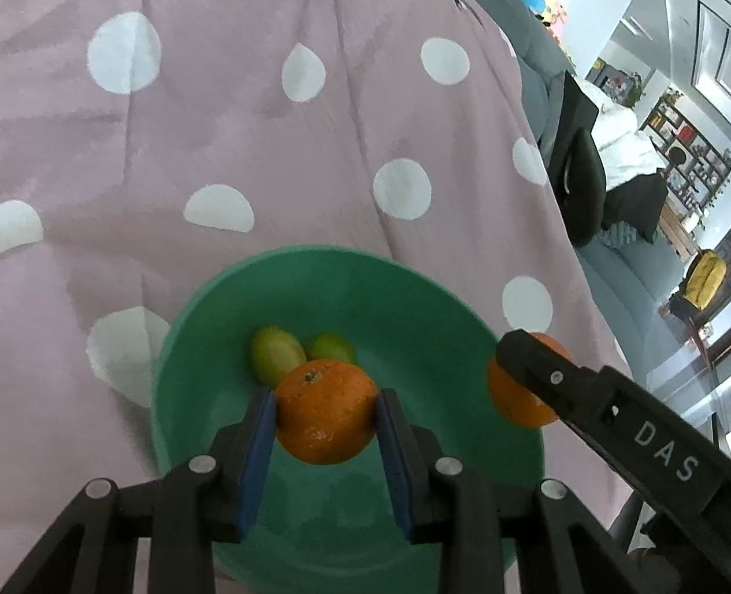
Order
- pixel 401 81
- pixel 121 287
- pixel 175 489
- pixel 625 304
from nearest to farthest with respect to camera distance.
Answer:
pixel 175 489 → pixel 121 287 → pixel 401 81 → pixel 625 304

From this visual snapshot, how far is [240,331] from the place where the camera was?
0.202m

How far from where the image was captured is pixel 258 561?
0.131m

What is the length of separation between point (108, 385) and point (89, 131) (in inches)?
8.27

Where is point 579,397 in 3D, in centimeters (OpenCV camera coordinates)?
(6.3, 2.8, 8.6)

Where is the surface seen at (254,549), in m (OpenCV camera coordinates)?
(-0.053, 0.127, 0.139)

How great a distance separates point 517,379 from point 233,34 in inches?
13.27

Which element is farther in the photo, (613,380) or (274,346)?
(274,346)

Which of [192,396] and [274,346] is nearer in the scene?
[192,396]

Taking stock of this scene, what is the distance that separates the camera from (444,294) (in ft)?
0.763

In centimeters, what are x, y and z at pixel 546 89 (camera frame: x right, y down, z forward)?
(45.7, -50.7, 68.2)

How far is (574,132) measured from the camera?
28.75 inches

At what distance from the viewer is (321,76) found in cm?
33.9

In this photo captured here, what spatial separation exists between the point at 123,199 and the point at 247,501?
0.962ft

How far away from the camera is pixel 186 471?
67 mm

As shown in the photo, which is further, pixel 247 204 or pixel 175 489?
pixel 247 204

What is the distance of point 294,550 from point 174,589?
5.77 inches

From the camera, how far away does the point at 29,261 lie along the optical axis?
0.163m

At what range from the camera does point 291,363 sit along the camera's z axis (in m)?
0.204

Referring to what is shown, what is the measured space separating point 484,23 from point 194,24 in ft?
1.532

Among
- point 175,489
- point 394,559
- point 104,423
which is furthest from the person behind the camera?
point 394,559

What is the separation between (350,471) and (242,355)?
0.327 ft

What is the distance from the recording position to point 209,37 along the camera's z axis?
223mm
